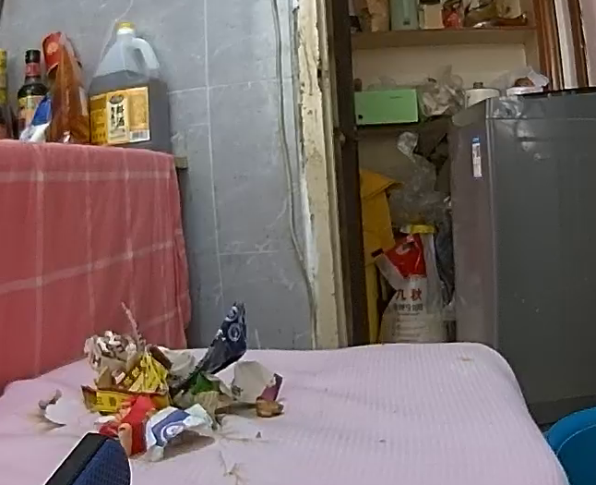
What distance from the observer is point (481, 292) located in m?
1.440

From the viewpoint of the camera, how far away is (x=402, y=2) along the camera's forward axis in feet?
7.024

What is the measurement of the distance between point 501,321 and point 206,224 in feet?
2.459

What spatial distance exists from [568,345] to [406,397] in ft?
3.474

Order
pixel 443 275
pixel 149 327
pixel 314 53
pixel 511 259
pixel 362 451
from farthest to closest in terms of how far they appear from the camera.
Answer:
pixel 443 275 → pixel 511 259 → pixel 314 53 → pixel 149 327 → pixel 362 451

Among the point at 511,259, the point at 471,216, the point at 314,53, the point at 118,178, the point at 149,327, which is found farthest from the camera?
the point at 471,216

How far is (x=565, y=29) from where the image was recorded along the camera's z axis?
6.313ft

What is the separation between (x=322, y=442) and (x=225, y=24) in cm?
82.4

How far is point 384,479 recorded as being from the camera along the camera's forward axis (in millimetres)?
294

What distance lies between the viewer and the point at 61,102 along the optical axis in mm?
869

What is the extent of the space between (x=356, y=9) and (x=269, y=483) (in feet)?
7.075

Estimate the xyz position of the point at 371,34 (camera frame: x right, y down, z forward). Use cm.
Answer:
(27.7, -83.1, 215.0)

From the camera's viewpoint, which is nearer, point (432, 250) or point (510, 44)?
point (432, 250)

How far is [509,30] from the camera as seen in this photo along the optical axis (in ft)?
6.737

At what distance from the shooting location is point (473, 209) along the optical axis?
1460 millimetres

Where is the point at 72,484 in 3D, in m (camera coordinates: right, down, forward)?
(-0.041, 0.041, 0.088)

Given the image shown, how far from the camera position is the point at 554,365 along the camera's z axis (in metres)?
1.294

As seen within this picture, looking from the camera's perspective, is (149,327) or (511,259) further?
(511,259)

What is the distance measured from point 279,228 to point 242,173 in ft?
0.383

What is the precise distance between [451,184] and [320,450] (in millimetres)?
1486

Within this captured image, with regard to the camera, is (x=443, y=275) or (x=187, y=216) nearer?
(x=187, y=216)

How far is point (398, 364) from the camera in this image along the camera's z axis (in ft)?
1.638

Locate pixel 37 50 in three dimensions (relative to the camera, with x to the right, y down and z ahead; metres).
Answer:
(-0.514, -0.374, 0.982)
